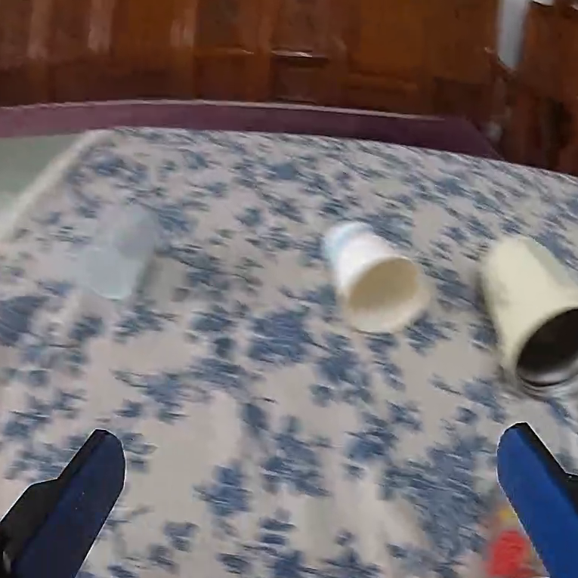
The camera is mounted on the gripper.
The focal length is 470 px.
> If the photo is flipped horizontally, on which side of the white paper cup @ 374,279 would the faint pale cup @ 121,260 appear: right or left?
right
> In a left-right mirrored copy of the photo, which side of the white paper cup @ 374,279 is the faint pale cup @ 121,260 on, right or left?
right
